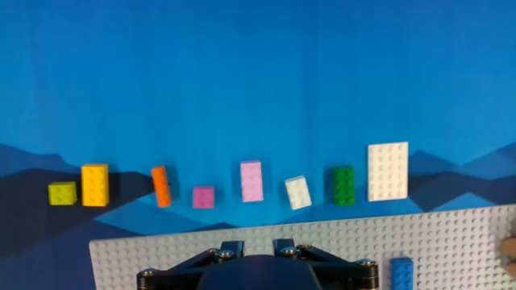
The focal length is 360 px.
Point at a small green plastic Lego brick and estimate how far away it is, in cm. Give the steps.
Pixel: (343, 172)
Edges: (343, 166), (345, 204)
Size in the image = sqrt((345 - 343)^2 + (204 - 166)^2) = 38 px
Real size ≈ 3.2 cm
Depth = focal length * real size / size in the image = 360 * 3.2 / 38 = 30.3 cm
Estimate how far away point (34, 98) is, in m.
0.270
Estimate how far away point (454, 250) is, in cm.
32.0
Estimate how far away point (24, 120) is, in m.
0.272
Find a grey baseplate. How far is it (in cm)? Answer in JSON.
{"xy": [450, 240], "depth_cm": 31.7}
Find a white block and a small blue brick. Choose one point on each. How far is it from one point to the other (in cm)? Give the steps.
White block: pixel (388, 155), depth ≈ 30.1 cm
Small blue brick: pixel (401, 264), depth ≈ 31.0 cm
Difference across the image ≈ 9.4 cm
Depth difference = 31.0 - 30.1 = 0.9 cm
Distance = sqrt(difference across the image^2 + depth difference^2) = sqrt(9.4^2 + 0.9^2) = 9.4 cm
